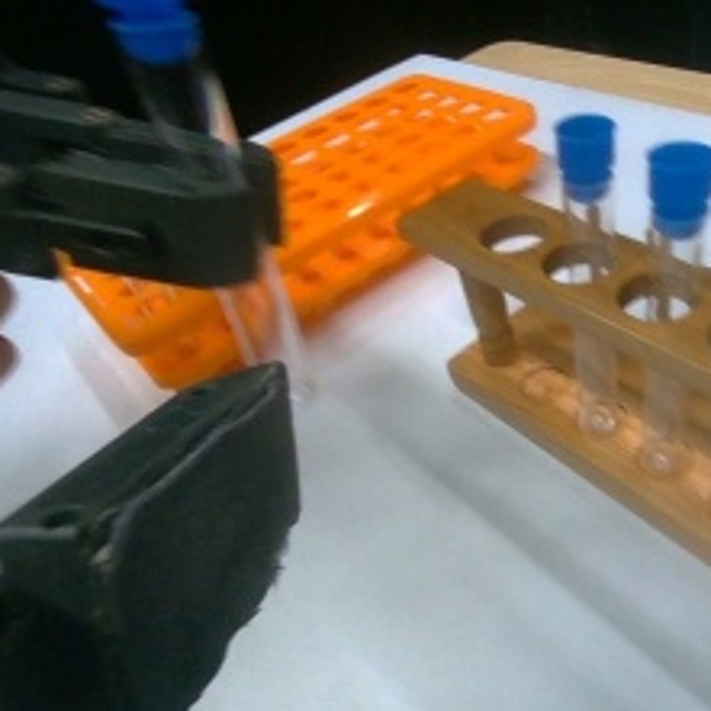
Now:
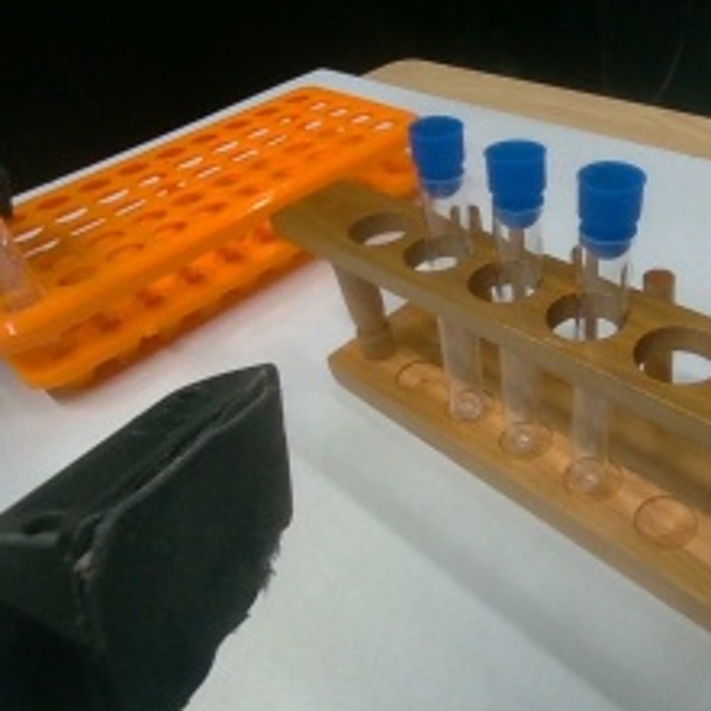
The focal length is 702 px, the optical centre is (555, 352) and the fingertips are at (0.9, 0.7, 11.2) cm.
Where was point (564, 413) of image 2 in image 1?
out of view
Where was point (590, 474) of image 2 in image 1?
out of view
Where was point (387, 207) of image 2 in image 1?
[519, 210]
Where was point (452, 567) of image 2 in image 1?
[586, 595]
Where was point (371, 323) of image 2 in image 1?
[494, 328]
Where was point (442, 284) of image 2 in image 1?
[579, 294]
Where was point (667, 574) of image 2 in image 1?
out of view
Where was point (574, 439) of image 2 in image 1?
out of view
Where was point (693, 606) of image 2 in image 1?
out of view
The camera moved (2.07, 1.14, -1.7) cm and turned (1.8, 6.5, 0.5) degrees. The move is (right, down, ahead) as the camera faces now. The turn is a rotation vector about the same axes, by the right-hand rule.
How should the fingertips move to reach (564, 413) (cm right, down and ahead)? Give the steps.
In image 1: out of view, so can't triangulate
Depth ≈ 26.1 cm
Right of the camera = (x - centre x) × depth / focal length = (564 - 555) × 26.1 / 702 = 0.3 cm
Down from the camera = (y - centre y) × depth / focal length = (413 - 352) × 26.1 / 702 = 2.3 cm
From the fingertips = (right, down, depth) - fingertips = (0.3, 2.3, 26.1) - (0.9, 0.7, 11.2) = (-0.6, 1.6, 14.9) cm
Between the fingers? no
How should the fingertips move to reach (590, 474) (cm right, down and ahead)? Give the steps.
In image 1: out of view, so can't triangulate
Depth ≈ 23.1 cm
Right of the camera = (x - centre x) × depth / focal length = (590 - 555) × 23.1 / 702 = 1.2 cm
Down from the camera = (y - centre y) × depth / focal length = (474 - 352) × 23.1 / 702 = 4.0 cm
From the fingertips = (right, down, depth) - fingertips = (1.2, 4.0, 23.1) - (0.9, 0.7, 11.2) = (0.3, 3.3, 11.9) cm
Between the fingers? no
